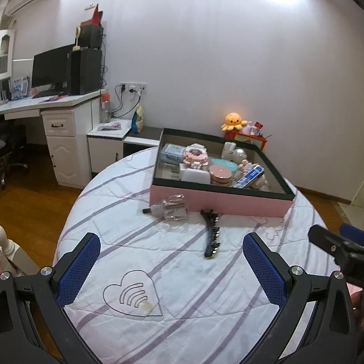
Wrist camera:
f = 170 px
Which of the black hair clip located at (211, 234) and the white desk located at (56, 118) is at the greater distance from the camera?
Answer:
The white desk is farther.
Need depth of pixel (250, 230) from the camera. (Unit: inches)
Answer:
10.9 inches.
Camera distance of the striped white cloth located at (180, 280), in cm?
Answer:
18.6 centimetres from the camera.
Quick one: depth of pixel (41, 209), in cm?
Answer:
97.1 centimetres from the camera.
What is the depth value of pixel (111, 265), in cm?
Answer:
Around 18.2 centimetres.
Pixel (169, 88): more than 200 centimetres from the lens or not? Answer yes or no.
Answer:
no
